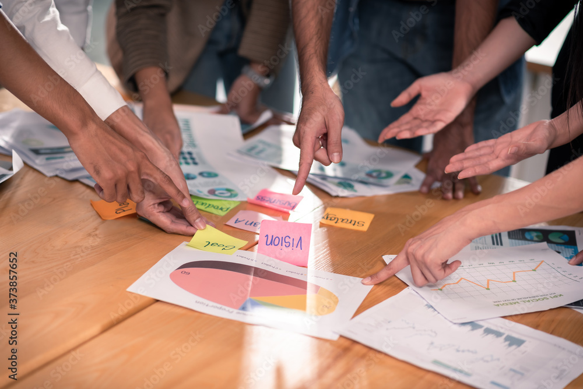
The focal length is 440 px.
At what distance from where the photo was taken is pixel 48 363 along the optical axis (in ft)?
1.81

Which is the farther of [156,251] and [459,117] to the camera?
[459,117]

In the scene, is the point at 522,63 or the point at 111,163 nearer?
the point at 111,163

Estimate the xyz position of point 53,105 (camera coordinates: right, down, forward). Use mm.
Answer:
(-379, -142, 701)

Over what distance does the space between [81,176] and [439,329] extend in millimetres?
832

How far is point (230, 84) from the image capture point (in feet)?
5.56

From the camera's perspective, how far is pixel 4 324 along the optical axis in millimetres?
593

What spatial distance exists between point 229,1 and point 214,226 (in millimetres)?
921

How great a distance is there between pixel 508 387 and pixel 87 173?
94 cm

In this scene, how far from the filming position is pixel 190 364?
553 mm

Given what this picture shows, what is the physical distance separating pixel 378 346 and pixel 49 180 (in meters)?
0.83

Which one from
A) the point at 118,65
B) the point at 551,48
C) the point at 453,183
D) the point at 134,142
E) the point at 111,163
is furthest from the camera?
the point at 551,48

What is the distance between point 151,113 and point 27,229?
0.50m

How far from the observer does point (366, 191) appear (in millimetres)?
1064

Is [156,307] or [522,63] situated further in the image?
[522,63]

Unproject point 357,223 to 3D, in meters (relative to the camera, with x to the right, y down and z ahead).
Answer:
(0.14, 0.06, 0.92)

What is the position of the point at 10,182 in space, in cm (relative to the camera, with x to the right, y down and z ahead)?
(-63, -3, 98)

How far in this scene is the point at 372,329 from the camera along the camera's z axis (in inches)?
24.6

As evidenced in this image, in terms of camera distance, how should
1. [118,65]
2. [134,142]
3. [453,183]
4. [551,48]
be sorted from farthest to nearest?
[551,48] > [118,65] > [453,183] > [134,142]

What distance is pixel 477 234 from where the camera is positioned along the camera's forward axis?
67cm

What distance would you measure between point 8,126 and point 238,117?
63 centimetres

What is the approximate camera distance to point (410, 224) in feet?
3.08

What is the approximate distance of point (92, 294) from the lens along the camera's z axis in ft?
2.17
